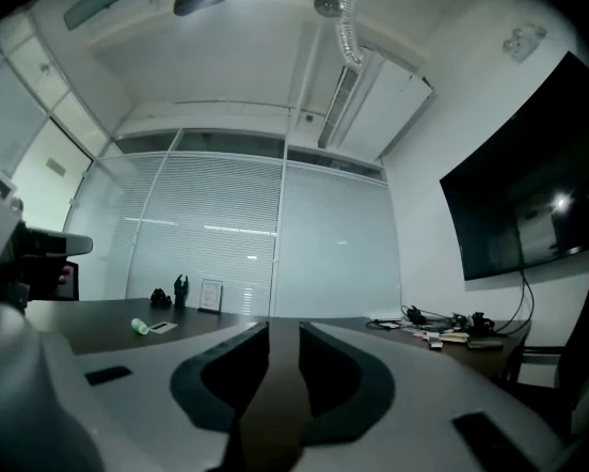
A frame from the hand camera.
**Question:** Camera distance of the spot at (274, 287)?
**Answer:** 4.0 ft

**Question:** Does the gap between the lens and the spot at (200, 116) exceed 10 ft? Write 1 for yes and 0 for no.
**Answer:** 0

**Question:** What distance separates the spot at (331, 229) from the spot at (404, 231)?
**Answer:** 2.7 ft

